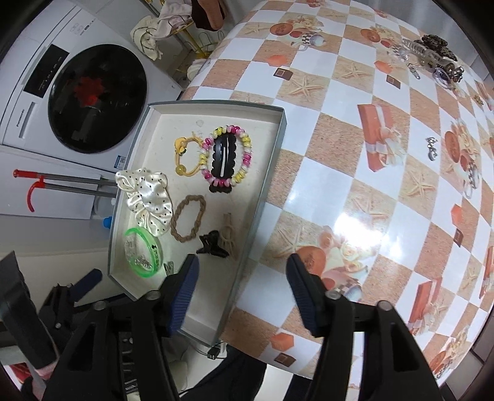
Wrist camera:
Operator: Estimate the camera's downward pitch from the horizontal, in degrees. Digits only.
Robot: 74
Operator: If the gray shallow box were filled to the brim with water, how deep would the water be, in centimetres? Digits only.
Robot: 3
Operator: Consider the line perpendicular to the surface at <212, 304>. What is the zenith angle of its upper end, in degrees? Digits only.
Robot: 2
